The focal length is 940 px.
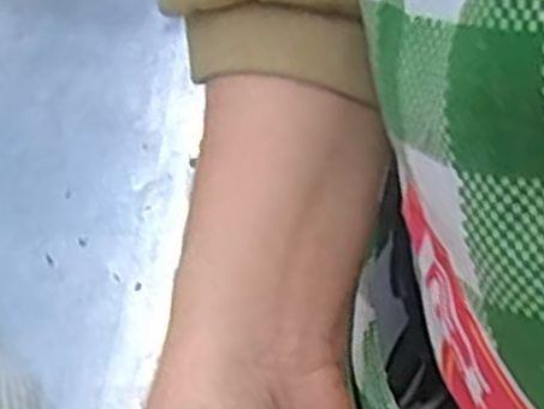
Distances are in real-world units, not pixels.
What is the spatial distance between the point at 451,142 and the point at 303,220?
0.290ft

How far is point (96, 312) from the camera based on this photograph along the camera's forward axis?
19.68 inches

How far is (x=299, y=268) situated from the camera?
28.1 centimetres

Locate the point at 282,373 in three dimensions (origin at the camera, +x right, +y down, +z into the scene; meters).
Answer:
(0.003, 0.046, 0.264)

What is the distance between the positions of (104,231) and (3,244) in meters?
0.056

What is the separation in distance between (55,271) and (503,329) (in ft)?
1.131

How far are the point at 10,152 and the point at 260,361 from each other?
33.1 centimetres

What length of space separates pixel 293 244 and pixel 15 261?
0.900 ft

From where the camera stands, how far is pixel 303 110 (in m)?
0.294

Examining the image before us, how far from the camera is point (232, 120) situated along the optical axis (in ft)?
0.961

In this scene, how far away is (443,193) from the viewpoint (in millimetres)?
218

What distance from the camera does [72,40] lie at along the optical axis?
58.5 centimetres

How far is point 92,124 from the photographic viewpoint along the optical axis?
0.556 meters

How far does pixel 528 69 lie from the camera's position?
0.577ft

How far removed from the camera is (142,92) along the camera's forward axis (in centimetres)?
56.8

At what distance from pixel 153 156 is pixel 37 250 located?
3.41 inches

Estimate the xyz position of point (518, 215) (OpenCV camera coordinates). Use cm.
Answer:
(5.0, 0.2, 19.6)

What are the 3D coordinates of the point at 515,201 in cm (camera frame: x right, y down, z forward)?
(4.9, -0.1, 19.6)
